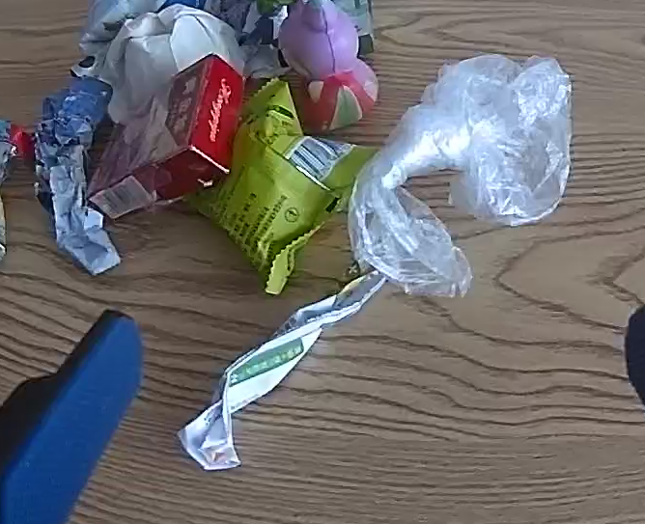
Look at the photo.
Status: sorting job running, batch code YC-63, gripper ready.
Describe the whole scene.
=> A pile of crumpled wrappers and packaging lies on a wooden surface, along with a red box, a yellow-green packet and a small purple and pink toy. A clear plastic bag and a twisted white wrapper lie nearer the middle. Parts of a dark gripper show at the left and right edges.
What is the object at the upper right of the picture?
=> A crumpled clear plastic bag
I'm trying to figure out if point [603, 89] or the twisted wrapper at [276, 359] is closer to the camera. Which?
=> twisted wrapper at [276, 359]
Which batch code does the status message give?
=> YC-63
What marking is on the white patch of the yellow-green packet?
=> A barcode
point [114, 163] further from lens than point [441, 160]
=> yes
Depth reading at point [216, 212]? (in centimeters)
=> 26.3
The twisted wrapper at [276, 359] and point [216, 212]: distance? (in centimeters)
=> 7.3
